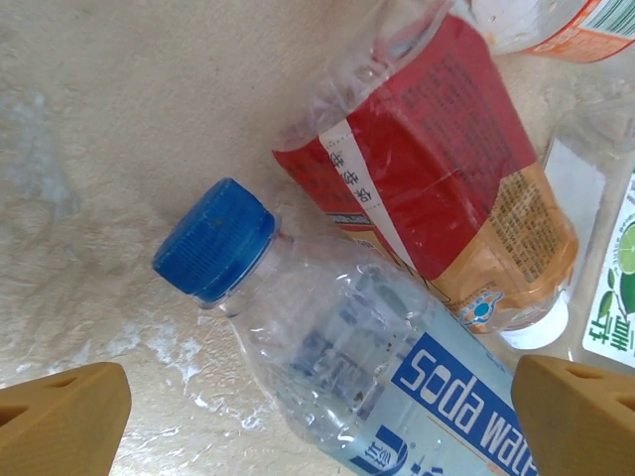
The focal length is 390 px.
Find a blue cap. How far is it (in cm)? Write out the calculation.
Position in the image: (221, 238)
Edges: (178, 288), (255, 198)
Size in pixels = sqrt((255 - 178)^2 + (288 - 198)^2) = 118 px
Physical size: about 3.0 cm
Depth = focal length * physical size / size in pixels = 390 * 3.0 / 118 = 9.9 cm
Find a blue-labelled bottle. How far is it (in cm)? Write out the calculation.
Position in the image: (373, 374)
Edges: (286, 418), (419, 285)
Size in pixels = sqrt((419 - 286)^2 + (418 - 285)^2) = 188 px
Physical size: about 5.1 cm
Depth = focal length * physical size / size in pixels = 390 * 5.1 / 188 = 10.6 cm
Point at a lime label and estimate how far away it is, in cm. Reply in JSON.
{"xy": [609, 336], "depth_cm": 15.9}
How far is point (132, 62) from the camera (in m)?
0.115
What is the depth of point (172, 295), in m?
0.126
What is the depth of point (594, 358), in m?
0.157
